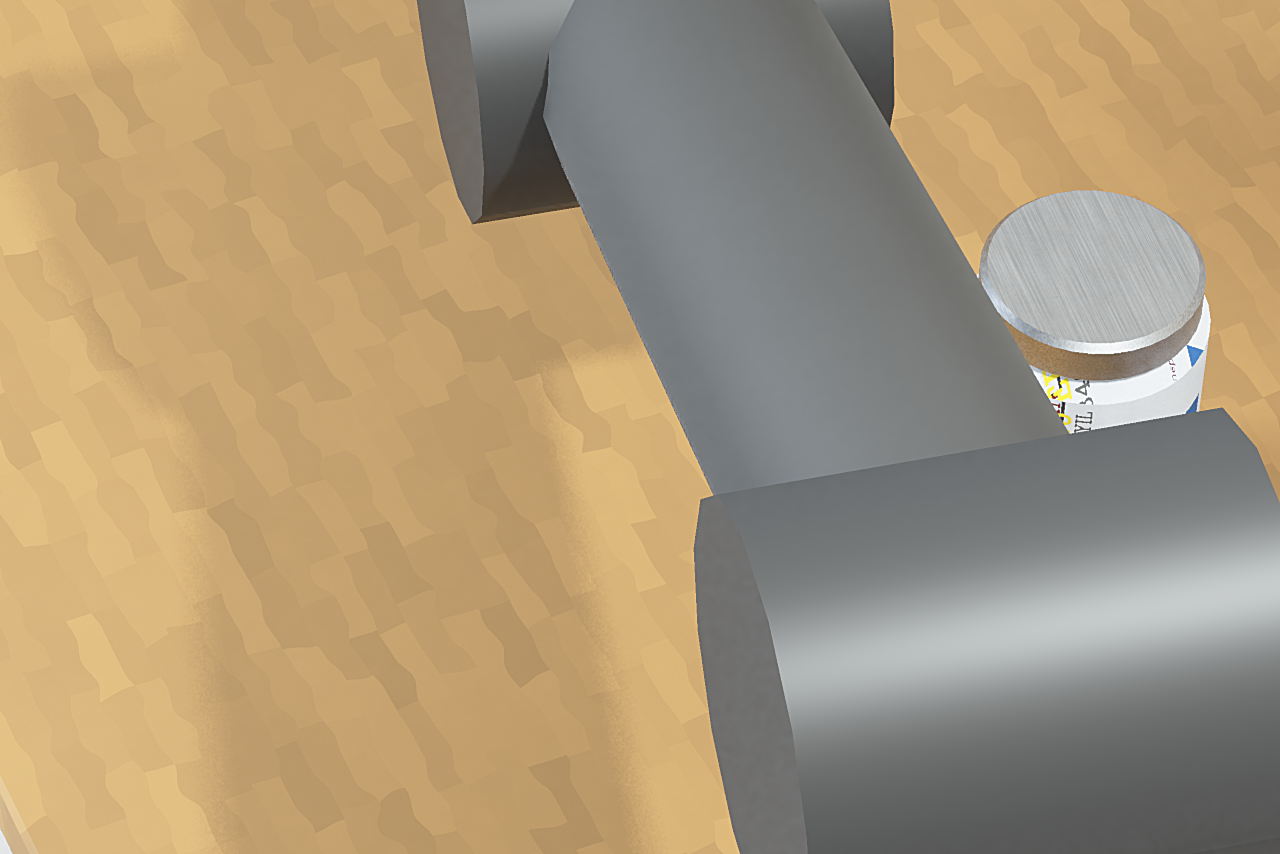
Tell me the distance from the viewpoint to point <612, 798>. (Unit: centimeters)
Maybe 138 centimeters.

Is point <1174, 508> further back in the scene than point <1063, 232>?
no

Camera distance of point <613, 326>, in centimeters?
That's 150 centimeters.

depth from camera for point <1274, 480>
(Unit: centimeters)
146 centimeters or so.

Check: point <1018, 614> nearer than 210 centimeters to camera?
yes

